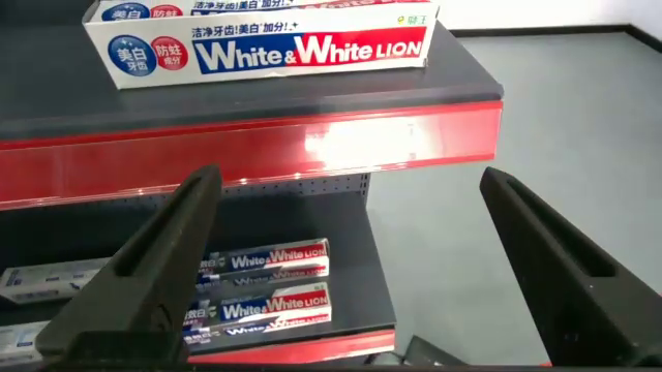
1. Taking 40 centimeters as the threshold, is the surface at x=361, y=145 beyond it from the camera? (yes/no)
no
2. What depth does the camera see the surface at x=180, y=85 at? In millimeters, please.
roughly 227 millimeters
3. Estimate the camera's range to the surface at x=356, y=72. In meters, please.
roughly 0.240 meters
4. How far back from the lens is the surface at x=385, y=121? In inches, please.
roughly 8.8 inches
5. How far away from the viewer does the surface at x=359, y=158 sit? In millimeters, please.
roughly 233 millimeters
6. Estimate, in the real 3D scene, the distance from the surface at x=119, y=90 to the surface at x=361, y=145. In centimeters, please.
roughly 16.4 centimeters
